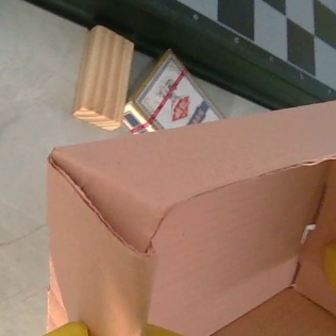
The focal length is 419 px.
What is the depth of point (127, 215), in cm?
7.4
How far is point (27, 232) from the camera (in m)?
0.230
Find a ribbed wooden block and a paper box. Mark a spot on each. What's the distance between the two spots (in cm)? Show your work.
Ribbed wooden block: at (102, 77), depth: about 25.7 cm
Paper box: at (234, 221), depth: about 16.1 cm
Offset across the image: about 9.7 cm
Depth offset = 25.7 - 16.1 = 9.6 cm
Straight-line distance = sqrt(offset across the image^2 + depth offset^2) = sqrt(9.7^2 + 9.6^2) = 13.6 cm
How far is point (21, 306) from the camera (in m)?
0.222
